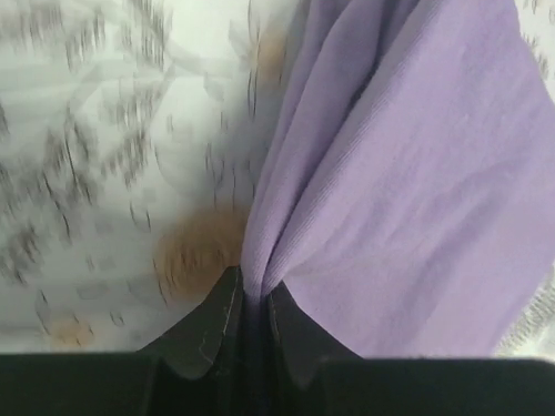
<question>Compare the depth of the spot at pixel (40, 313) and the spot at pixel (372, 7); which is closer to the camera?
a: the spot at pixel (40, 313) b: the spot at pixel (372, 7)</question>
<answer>a: the spot at pixel (40, 313)</answer>
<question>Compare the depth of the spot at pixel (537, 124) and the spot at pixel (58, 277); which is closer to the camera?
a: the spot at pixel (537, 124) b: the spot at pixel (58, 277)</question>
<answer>b: the spot at pixel (58, 277)</answer>
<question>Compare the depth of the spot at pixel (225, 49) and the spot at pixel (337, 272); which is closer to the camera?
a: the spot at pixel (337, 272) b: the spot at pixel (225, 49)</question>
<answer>b: the spot at pixel (225, 49)</answer>
